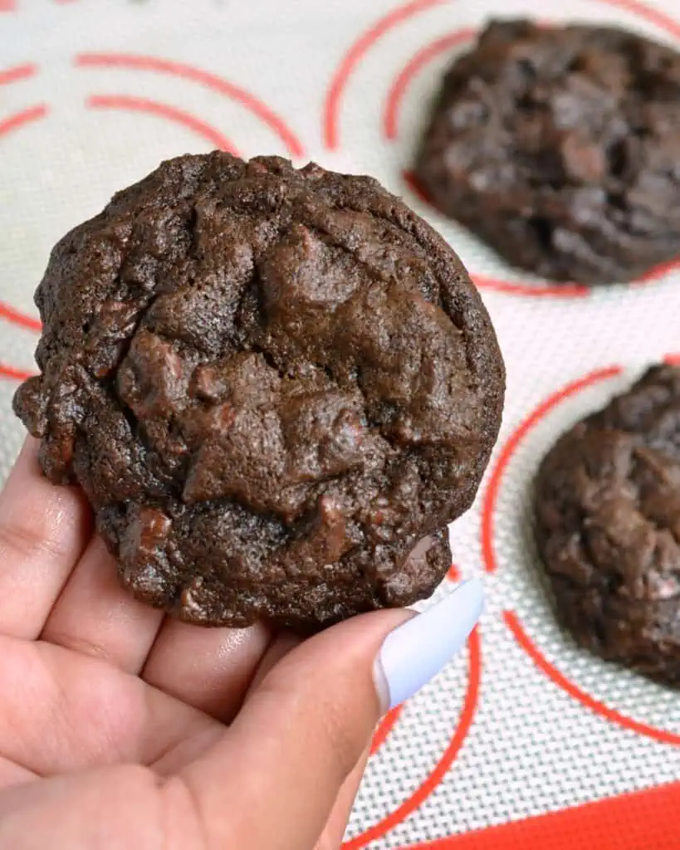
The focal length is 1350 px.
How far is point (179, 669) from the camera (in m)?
0.260
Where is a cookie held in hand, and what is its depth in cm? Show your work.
Position in the image: (266, 389)
Edges: (110, 206), (429, 590)
Span in pixels = sqrt((429 - 110)**2 + (590 - 206)**2) = 499 px
True span ~ 8.8 cm
Depth = focal length * true span / span in pixels = 1350 * 8.8 / 499 = 23.8 cm
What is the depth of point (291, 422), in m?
0.232
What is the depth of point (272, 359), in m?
0.237
